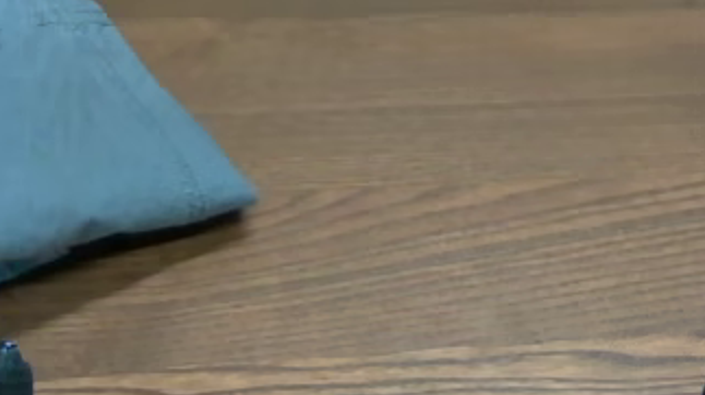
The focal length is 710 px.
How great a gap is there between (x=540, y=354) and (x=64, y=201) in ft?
0.711

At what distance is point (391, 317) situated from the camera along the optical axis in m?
0.333

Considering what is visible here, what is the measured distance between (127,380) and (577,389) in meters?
0.188

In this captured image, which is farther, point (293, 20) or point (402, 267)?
point (293, 20)

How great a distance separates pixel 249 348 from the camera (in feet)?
1.045

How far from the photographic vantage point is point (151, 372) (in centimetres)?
30.9

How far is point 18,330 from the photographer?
0.327m

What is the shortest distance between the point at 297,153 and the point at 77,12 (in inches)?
5.93

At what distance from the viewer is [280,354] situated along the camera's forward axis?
31.6 centimetres

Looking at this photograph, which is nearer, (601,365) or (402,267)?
(601,365)

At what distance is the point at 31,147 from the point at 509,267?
0.233m

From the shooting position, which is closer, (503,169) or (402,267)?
(402,267)

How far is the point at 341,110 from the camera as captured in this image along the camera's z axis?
0.478 m

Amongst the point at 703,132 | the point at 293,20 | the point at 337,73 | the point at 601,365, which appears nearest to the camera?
the point at 601,365

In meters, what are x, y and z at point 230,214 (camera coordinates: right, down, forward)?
(-0.066, 0.009, 0.390)

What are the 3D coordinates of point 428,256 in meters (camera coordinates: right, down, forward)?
(0.039, 0.029, 0.366)

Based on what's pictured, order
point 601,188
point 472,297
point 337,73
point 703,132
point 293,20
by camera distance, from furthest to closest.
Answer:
point 293,20 > point 337,73 > point 703,132 > point 601,188 > point 472,297

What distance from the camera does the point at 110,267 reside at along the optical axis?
0.358 meters

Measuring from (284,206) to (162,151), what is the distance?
0.079 metres

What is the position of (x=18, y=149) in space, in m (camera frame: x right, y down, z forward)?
(-0.148, -0.022, 0.316)

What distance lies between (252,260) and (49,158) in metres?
0.107

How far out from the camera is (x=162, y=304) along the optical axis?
1.115 feet

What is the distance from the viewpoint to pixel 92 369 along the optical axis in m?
0.309
